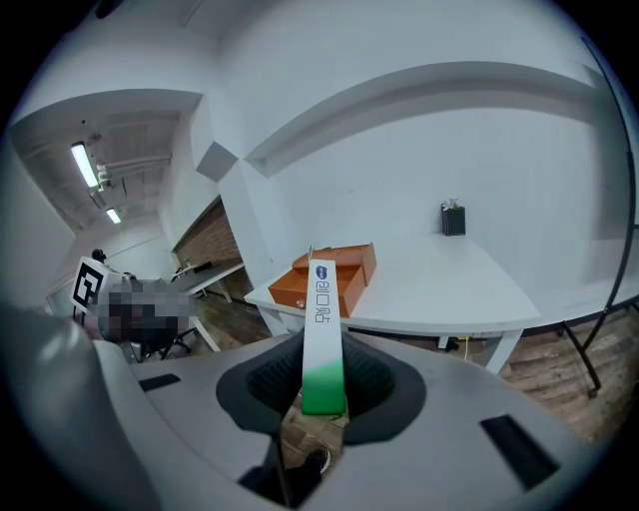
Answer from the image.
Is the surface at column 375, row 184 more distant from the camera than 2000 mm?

No

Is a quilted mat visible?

No

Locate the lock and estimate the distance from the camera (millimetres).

No lock in view

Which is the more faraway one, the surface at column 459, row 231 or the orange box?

surface at column 459, row 231

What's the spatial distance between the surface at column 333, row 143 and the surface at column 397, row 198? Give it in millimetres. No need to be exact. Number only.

505

